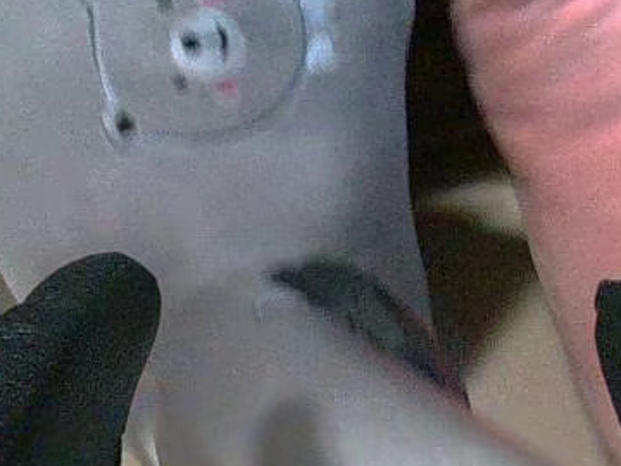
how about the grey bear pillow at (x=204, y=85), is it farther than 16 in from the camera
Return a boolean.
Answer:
false
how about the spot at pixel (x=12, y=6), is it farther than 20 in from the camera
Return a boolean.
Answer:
false
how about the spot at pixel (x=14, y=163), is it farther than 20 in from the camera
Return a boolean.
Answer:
false
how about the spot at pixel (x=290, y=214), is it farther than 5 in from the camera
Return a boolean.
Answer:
true
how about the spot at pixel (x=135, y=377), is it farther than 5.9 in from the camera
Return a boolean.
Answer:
false
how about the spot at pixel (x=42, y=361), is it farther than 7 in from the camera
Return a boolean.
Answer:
false
